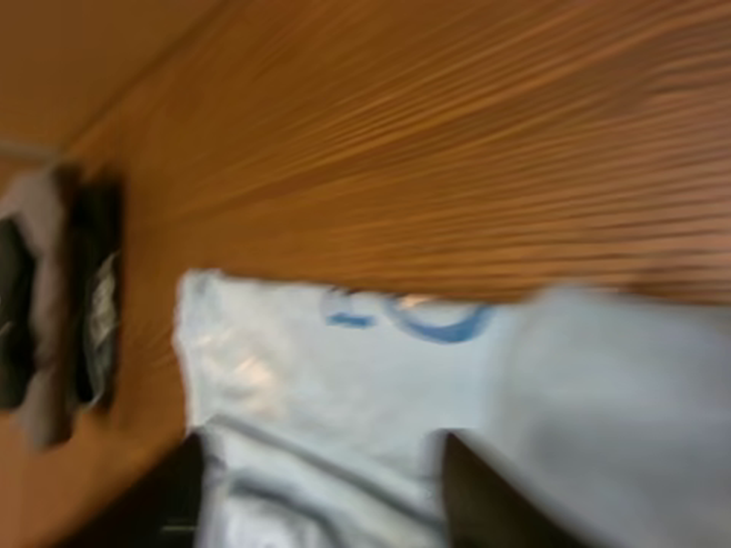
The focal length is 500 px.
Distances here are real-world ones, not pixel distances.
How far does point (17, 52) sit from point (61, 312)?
26.2 centimetres

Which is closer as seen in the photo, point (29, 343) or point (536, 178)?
point (536, 178)

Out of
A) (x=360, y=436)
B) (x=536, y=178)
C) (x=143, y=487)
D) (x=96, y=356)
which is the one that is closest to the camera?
(x=143, y=487)

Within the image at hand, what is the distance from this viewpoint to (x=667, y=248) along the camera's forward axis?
0.531 feet

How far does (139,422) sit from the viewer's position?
1.458 ft

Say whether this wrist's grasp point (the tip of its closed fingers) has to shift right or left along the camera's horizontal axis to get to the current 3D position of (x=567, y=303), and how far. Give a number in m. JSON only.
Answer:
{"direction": "right", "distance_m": 0.080}

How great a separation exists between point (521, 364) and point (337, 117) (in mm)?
167

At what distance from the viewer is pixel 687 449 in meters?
0.154

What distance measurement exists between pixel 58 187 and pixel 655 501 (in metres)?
0.516

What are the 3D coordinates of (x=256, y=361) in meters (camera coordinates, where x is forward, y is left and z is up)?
(0.313, 0.070, -0.056)

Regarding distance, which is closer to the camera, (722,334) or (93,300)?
(722,334)

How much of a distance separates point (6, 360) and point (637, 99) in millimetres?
537

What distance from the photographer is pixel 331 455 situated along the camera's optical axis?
0.837 feet

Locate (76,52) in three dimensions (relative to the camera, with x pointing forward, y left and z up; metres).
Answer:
(0.456, 0.282, 0.217)

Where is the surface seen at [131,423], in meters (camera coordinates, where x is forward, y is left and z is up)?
(0.456, 0.225, -0.145)

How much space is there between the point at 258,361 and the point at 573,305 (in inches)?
7.82

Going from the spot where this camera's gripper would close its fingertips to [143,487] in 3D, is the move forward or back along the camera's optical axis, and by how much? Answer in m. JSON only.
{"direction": "back", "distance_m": 0.029}

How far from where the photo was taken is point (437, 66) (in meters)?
0.230

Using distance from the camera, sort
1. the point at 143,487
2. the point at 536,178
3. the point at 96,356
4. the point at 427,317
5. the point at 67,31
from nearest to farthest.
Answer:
1. the point at 143,487
2. the point at 536,178
3. the point at 427,317
4. the point at 67,31
5. the point at 96,356

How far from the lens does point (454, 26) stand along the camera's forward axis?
0.740 ft

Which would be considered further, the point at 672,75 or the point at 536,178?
the point at 536,178

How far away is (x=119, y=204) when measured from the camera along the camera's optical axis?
0.528m

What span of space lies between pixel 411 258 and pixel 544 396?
8.2cm

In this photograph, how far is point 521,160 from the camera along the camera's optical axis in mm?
198

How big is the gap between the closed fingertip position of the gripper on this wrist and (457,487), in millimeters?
32

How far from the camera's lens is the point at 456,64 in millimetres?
223

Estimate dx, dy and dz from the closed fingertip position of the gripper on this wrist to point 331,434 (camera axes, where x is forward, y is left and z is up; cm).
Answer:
(16.6, 1.0, -5.0)
